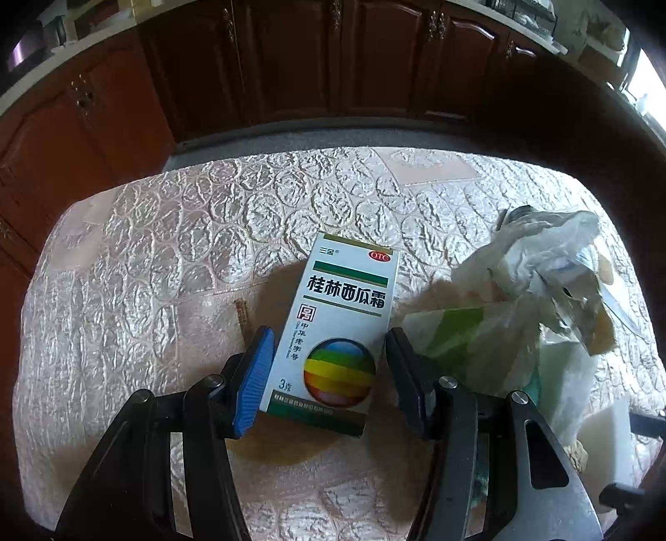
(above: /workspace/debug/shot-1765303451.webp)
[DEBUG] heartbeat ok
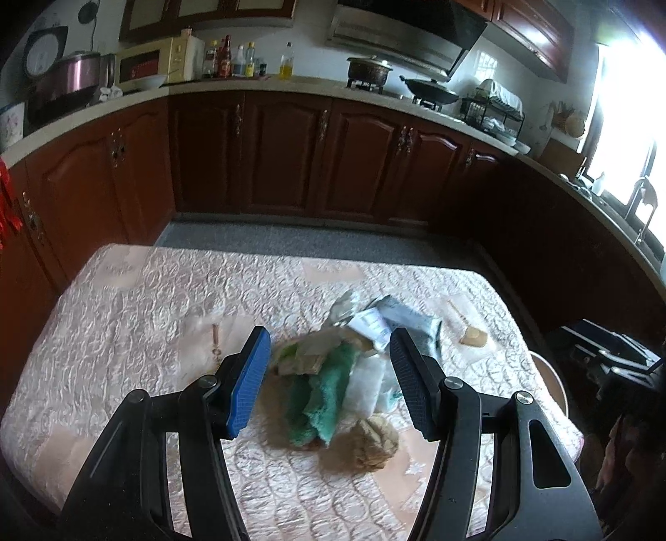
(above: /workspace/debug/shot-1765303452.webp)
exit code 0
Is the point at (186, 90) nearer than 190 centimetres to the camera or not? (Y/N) Y
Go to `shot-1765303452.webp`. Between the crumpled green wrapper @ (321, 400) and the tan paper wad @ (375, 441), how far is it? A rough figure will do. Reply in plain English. The distance of the tan paper wad @ (375, 441) from the crumpled green wrapper @ (321, 400) is about 7 centimetres.
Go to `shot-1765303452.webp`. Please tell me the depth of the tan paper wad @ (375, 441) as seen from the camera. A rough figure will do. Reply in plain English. In camera coordinates, the tan paper wad @ (375, 441) has a depth of 20 centimetres.
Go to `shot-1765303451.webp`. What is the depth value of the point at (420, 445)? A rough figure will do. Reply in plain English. The point at (420, 445) sits 11 centimetres from the camera.
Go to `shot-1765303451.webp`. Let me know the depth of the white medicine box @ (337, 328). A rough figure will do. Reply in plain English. The depth of the white medicine box @ (337, 328) is 11 centimetres.
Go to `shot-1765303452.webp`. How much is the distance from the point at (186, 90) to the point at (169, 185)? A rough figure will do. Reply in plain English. Straight-line distance, the point at (186, 90) to the point at (169, 185): 49 centimetres.
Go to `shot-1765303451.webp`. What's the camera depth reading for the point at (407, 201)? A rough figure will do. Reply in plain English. The point at (407, 201) lies at roughly 20 centimetres from the camera.
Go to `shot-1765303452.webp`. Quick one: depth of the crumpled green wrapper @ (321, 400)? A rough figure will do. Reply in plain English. The camera is separated from the crumpled green wrapper @ (321, 400) by 22 centimetres.
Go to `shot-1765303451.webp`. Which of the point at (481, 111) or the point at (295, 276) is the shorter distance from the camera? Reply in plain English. Comparing how far the point at (481, 111) and the point at (295, 276) are from the camera, the nearer is the point at (295, 276).
